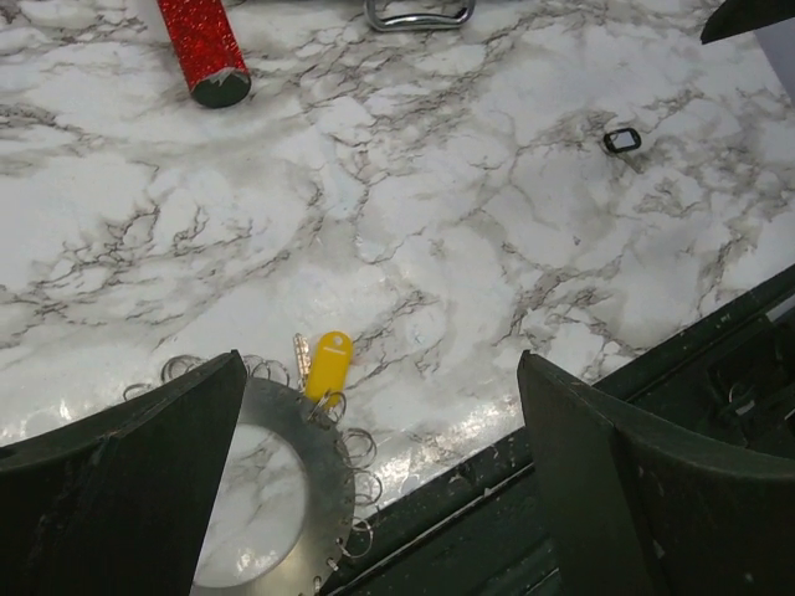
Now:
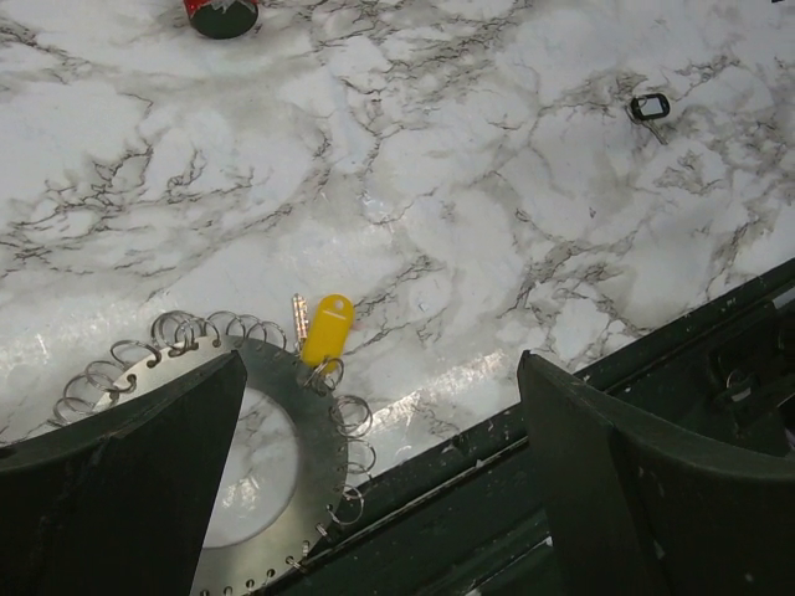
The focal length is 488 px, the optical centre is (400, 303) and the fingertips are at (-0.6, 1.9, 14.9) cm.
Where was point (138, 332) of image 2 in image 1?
[148, 376]
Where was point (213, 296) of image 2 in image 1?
[218, 339]
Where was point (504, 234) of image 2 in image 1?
[493, 265]
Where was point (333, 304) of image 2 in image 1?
[332, 341]
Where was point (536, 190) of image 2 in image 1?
[520, 223]
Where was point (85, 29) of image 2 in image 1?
[98, 108]
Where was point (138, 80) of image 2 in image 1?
[145, 148]
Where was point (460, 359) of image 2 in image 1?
[459, 387]
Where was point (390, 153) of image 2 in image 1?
[379, 198]
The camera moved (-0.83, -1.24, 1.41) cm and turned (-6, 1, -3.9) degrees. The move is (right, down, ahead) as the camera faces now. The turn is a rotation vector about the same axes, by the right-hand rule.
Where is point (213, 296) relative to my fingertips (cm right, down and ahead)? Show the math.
Same point in image 1: (218, 339)
Lens distortion: small
With the camera's turn undone = (218, 339) rotated by (6, -1, 3.9) degrees = (208, 275)
Disparity in y = 275 - 296 = -21 px
Pixels from centre = 275 - 303 = -28 px
Depth = (focal length * move down - pixels from centre * move ahead) / disparity = (488 * (-1.24) - (-28) * 1.41) / (-21) = (-605.12 - (-39.48)) / (-21) = -565.64 / (-21) = 26.9 cm
Right of the camera ≈ -10.5 cm
Down from the camera ≈ -0.4 cm
Offset = (right, down, depth) - fingertips = (-10.5, -0.4, 26.9) - (-0.6, 1.9, 14.9) = (-9.9, -2.3, 12.0) cm
Would the fingertips close on that exact spot? no
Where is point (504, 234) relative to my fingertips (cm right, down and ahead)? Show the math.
Same point in image 1: (493, 265)
Lens distortion: small
With the camera's turn undone = (493, 265) rotated by (6, -1, 3.9) degrees = (489, 219)
Disparity in x = 489 - 504 = -15 px
Pixels from centre = 489 - 400 = 89 px
Depth = (focal length * move right - pixels from centre * move ahead) / disparity = (488 * (-0.83) - 89 * 1.41) / (-15) = (-405.04 - 125.49) / (-15) = -530.53 / (-15) = 35.4 cm
Right of the camera = (x - centre x) * depth / focal length = (504 - 400) * 35.4 / 488 = 7.5 cm
Down from the camera = (y - centre y) * depth / focal length = (234 - 303) * 35.4 / 488 = -5.0 cm
Offset = (right, down, depth) - fingertips = (7.5, -5.0, 35.4) - (-0.6, 1.9, 14.9) = (8.1, -6.9, 20.5) cm
Would the fingertips close on that exact spot? no
